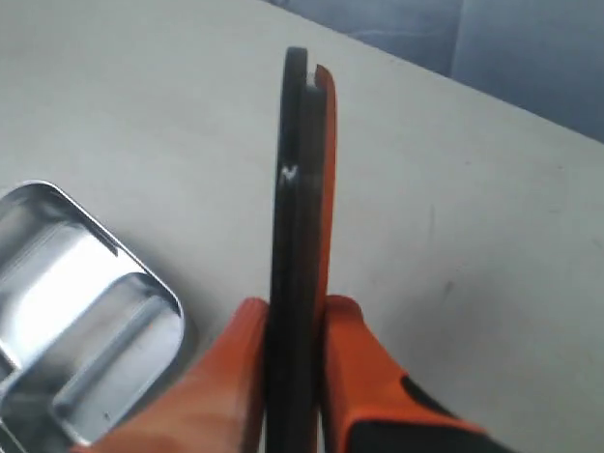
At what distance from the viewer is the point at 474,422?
0.349 metres

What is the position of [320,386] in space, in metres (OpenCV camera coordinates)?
(0.004, 0.037, 0.111)

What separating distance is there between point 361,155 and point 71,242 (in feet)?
0.938

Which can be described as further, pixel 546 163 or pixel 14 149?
pixel 14 149

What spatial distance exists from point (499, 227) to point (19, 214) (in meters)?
0.428

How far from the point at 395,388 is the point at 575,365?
33.6 cm

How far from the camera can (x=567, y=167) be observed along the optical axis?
408 millimetres

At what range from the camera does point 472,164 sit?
42.2 centimetres

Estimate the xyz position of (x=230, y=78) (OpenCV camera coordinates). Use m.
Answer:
(-0.076, -0.158, 0.504)

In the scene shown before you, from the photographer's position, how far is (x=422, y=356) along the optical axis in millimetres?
369

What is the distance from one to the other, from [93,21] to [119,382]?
0.428m

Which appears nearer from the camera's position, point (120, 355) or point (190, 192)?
point (120, 355)

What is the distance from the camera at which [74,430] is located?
386 millimetres

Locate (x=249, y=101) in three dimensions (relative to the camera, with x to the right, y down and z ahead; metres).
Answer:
(-0.054, -0.129, 0.488)

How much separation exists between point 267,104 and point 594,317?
340 mm

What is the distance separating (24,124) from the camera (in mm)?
524

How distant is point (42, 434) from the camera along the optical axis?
37.0cm

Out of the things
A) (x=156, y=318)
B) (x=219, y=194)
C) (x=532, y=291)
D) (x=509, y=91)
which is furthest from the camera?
(x=509, y=91)

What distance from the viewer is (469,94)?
0.451 metres

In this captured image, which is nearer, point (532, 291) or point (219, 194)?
point (532, 291)

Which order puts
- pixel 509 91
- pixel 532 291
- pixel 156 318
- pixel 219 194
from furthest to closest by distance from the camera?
pixel 509 91 > pixel 219 194 > pixel 156 318 > pixel 532 291

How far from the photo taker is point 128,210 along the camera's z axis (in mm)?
459

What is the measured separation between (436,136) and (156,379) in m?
0.312
